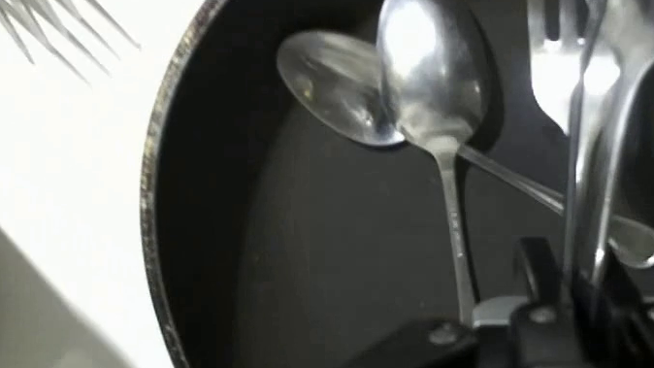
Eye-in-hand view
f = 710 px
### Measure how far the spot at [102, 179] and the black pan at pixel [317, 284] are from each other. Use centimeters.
7.7 cm

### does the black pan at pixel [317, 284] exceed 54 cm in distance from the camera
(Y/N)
N

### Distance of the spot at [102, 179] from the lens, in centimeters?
24.4 cm

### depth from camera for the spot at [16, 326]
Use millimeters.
261 mm

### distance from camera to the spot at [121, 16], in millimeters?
230 mm

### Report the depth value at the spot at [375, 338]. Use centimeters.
23.9 cm

